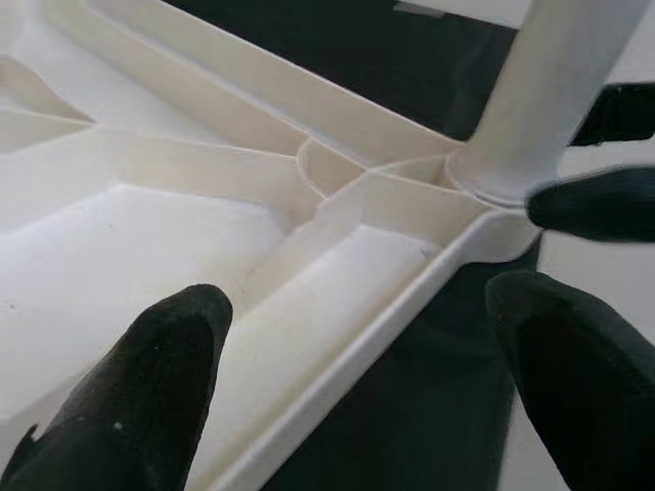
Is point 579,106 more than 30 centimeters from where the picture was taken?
No.
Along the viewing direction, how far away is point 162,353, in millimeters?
67 millimeters.
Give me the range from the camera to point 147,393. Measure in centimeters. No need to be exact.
6 centimeters.
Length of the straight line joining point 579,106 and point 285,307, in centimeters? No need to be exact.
15 centimeters.
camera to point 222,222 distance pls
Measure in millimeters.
217 millimeters.
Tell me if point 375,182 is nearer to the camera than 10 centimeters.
No.
